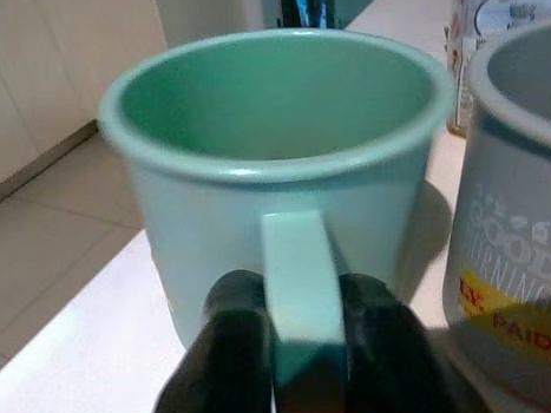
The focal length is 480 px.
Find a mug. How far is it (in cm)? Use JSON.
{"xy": [258, 174], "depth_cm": 9.0}
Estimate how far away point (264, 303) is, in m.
0.080
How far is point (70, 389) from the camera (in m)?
0.156
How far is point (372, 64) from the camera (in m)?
0.146
